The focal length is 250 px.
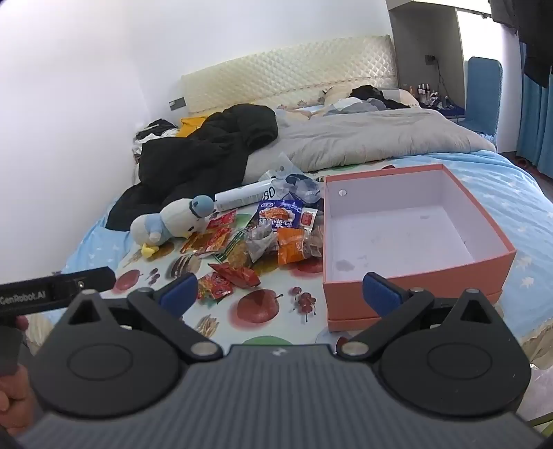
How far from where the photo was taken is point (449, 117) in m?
1.509

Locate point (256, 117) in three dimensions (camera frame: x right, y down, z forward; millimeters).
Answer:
(-93, -374, 958)

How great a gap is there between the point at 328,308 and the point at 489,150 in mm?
908

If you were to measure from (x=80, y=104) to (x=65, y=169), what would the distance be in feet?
1.622

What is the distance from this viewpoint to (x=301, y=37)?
5.595 feet

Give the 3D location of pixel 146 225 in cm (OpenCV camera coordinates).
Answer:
(-37.1, 3.3, 64.1)

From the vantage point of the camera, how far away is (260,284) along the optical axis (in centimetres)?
50.8

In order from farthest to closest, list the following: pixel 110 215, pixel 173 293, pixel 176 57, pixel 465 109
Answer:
1. pixel 176 57
2. pixel 465 109
3. pixel 110 215
4. pixel 173 293

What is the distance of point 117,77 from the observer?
1611mm

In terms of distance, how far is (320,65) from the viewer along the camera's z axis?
1.757 m

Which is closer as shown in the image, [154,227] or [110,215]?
[154,227]

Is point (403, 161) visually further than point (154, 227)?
Yes

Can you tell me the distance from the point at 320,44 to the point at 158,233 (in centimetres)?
184.1

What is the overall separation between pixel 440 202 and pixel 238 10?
2079mm

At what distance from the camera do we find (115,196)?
1.604 metres

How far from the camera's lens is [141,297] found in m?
0.075

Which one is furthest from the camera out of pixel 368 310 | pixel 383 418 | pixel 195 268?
pixel 195 268

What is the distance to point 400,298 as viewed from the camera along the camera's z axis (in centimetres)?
8.7

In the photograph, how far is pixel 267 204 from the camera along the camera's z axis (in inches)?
25.55

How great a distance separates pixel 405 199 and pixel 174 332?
63.0 cm

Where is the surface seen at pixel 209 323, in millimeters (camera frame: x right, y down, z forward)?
(-134, 210, 440)

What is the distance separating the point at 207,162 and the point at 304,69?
138.7cm
